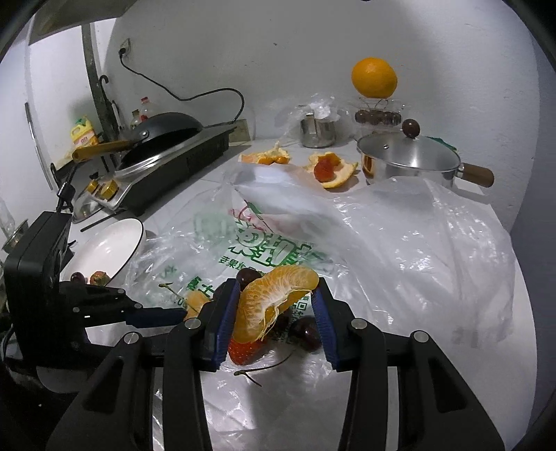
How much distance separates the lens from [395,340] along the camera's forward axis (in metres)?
0.067

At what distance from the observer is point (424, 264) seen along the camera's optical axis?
0.103 m

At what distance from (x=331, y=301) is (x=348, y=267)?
82mm

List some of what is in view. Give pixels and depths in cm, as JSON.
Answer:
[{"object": "white bowl", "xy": [114, 243], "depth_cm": 30.5}, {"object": "whole orange", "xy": [374, 78], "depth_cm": 29.4}, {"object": "lidded steel pot", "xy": [410, 160], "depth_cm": 23.9}]

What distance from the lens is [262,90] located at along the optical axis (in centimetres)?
54.1

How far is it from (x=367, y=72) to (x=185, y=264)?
0.442 m

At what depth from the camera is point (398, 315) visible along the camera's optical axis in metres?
0.119

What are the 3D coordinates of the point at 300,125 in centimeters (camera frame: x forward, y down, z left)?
(48.2, -24.9, -6.2)

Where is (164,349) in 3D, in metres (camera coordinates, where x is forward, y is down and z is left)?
(0.066, 0.049, 0.044)

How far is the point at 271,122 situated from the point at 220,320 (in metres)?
0.632

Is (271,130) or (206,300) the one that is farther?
(271,130)

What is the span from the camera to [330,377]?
0.402ft

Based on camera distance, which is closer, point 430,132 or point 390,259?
point 390,259

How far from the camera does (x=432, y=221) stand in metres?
0.088

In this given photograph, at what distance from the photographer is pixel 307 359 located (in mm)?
138

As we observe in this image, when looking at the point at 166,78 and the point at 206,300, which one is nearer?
the point at 206,300

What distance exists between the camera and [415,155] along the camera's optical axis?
238mm

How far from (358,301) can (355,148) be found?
0.421 m
